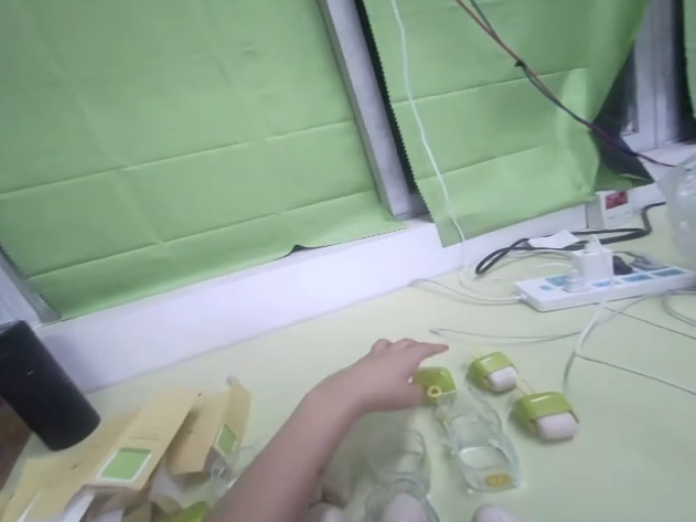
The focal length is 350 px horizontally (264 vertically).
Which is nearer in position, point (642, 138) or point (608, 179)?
point (608, 179)

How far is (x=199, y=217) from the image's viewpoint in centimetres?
63.4

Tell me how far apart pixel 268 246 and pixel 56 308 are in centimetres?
41.4

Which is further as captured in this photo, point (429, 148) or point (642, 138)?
point (642, 138)

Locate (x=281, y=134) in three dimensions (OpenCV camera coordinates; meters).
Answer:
(-0.127, -0.321, 0.625)

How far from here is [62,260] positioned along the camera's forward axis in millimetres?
589

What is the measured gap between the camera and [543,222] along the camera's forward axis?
81.0 centimetres

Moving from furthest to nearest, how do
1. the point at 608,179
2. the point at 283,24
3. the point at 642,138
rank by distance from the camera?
the point at 642,138 → the point at 608,179 → the point at 283,24

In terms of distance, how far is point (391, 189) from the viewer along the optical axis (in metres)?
0.721

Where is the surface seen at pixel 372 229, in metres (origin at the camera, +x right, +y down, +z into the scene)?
(0.048, -0.089, 0.724)

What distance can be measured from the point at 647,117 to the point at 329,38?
0.835 meters

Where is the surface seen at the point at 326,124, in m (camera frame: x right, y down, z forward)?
(-0.043, -0.360, 0.654)

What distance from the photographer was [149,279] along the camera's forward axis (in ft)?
2.102

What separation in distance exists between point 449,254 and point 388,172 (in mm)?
249

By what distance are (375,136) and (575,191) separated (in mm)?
462

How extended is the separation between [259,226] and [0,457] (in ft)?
1.789

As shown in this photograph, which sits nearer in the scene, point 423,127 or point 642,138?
point 423,127

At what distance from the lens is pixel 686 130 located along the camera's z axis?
937mm

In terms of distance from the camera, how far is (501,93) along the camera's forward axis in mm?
660

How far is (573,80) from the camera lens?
2.491 feet

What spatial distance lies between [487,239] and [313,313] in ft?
1.323

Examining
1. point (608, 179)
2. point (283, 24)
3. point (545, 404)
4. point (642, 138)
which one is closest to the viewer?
point (545, 404)

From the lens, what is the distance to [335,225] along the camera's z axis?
0.715 m
